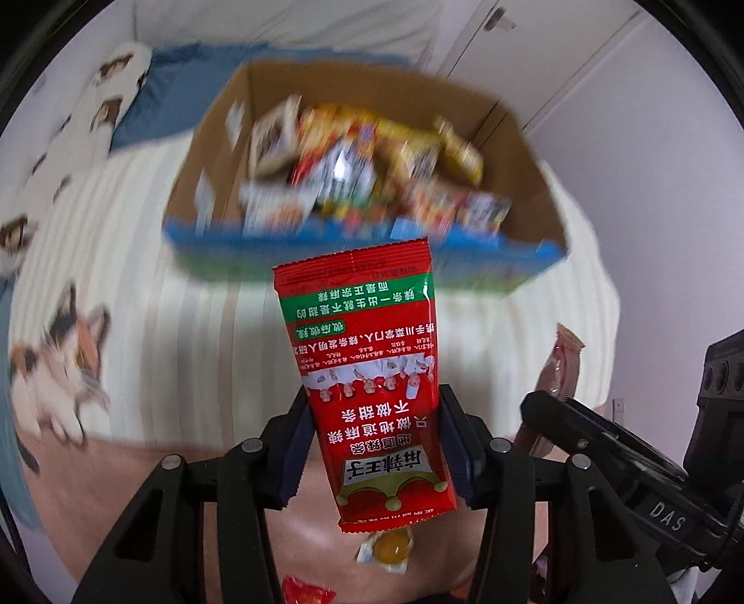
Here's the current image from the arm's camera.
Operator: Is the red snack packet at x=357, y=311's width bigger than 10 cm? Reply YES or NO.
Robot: NO.
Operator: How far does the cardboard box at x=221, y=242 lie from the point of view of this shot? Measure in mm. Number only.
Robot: 167
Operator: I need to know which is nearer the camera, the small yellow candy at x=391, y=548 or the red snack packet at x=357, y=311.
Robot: red snack packet
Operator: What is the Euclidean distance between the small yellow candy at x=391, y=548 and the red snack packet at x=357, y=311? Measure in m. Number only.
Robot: 0.278
